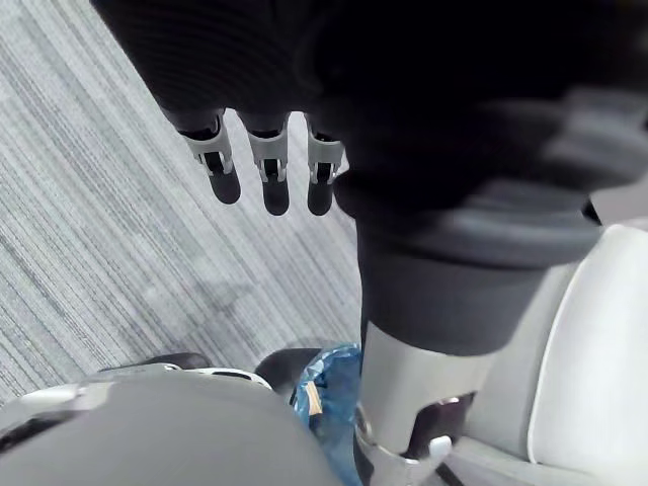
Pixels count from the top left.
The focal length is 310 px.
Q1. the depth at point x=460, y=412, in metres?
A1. It's 0.078 metres away.

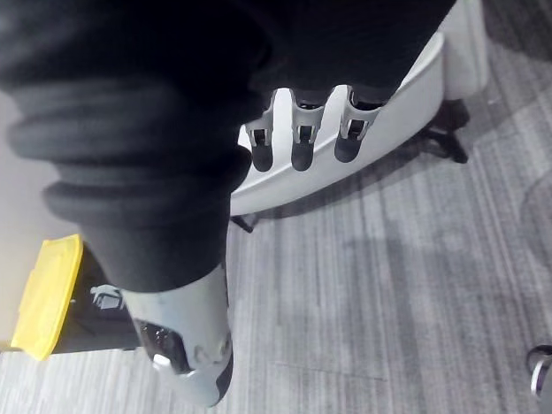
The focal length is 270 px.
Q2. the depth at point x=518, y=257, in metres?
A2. It's 0.495 metres away.

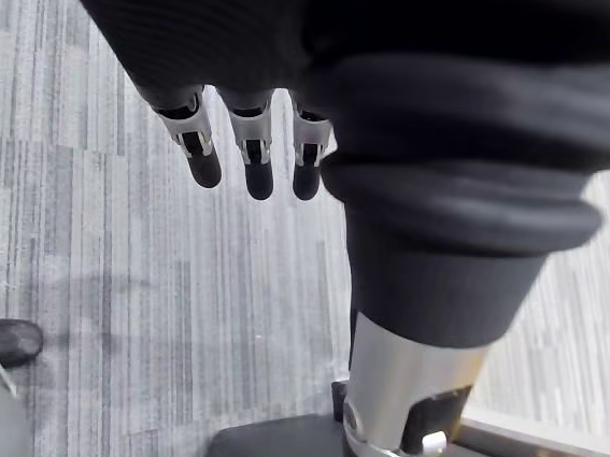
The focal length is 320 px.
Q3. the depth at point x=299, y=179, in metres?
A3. It's 0.181 metres away.

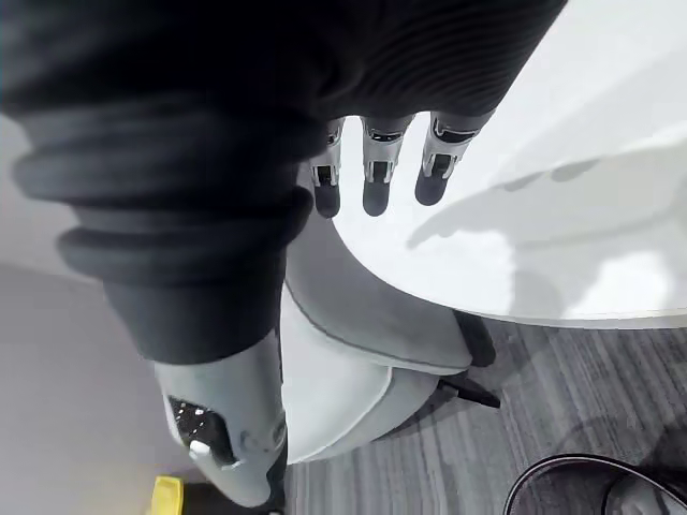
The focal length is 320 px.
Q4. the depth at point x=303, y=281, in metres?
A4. It's 0.502 metres away.

